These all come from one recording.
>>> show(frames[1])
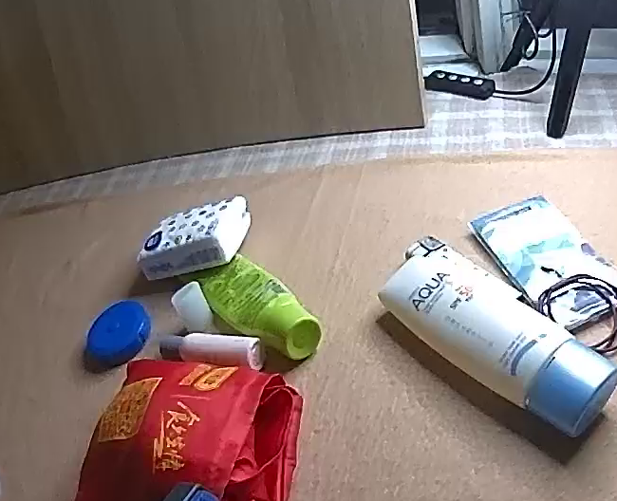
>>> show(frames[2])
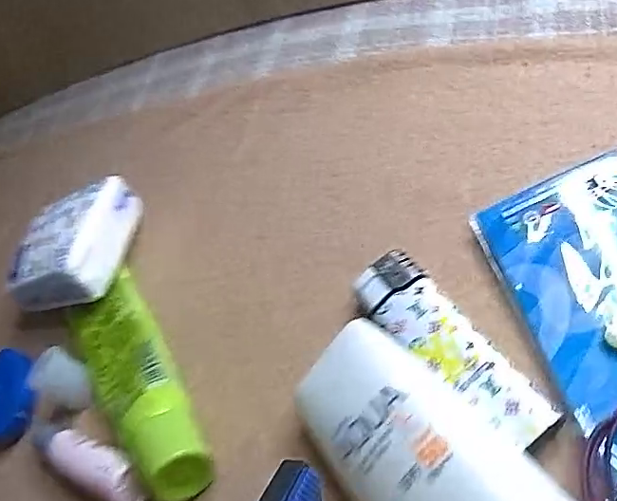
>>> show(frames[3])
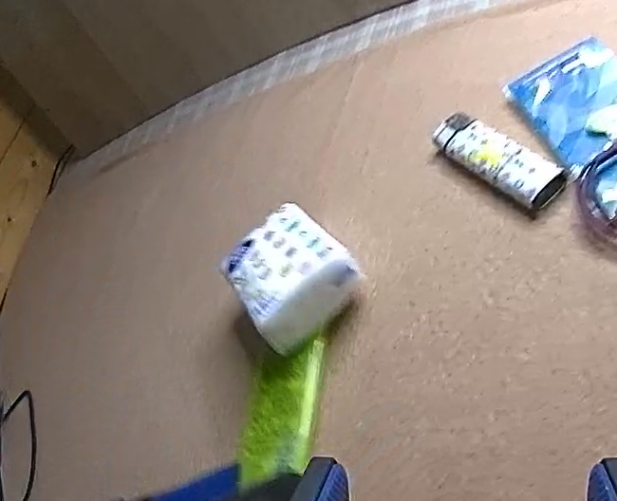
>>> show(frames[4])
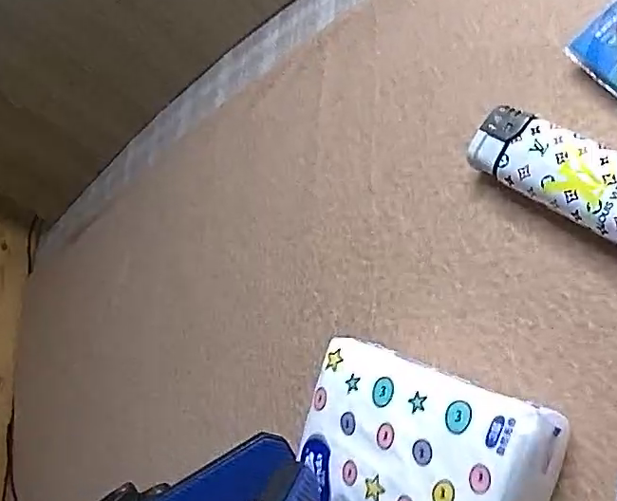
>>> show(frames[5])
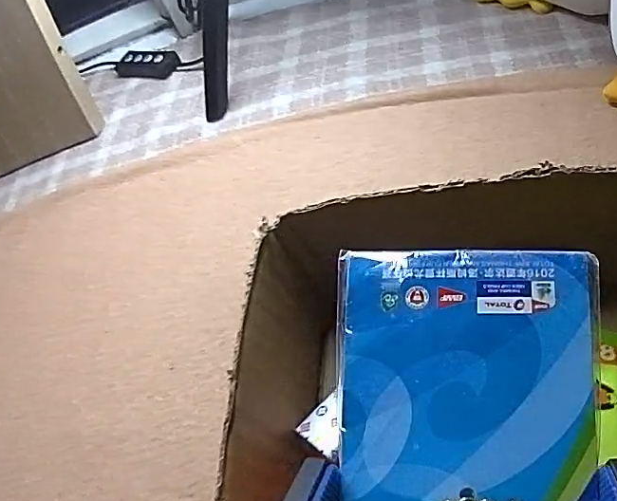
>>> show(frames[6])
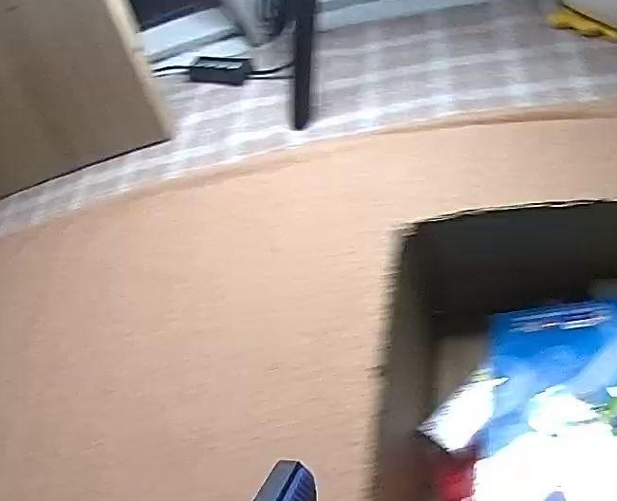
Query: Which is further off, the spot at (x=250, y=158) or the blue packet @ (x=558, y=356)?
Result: the spot at (x=250, y=158)
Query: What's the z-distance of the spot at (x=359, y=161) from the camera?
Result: about 35.1cm
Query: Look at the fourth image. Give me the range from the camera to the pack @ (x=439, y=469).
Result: about 13.0cm
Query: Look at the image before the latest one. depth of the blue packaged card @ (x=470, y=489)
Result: about 10.7cm
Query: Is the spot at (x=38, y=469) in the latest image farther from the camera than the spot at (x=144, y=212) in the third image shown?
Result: no
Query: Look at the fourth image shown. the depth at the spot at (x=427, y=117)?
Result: about 21.3cm
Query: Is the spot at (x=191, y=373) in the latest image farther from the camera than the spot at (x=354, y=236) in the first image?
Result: no
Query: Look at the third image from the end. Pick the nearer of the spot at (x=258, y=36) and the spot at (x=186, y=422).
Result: the spot at (x=186, y=422)
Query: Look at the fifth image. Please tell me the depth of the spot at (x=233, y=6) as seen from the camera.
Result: about 47.6cm
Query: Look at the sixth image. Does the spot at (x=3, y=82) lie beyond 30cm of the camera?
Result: yes
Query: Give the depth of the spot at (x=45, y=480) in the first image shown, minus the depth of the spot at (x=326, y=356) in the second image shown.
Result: 15.7cm
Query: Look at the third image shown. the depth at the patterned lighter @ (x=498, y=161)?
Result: about 26.4cm
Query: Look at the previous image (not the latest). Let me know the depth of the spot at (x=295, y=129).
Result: about 34.6cm
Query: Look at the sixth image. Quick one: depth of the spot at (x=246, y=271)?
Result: about 33.2cm
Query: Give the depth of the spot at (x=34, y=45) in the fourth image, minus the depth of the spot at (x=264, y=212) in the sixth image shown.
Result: 5.4cm
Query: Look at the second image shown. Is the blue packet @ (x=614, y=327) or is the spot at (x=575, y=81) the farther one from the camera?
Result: the spot at (x=575, y=81)
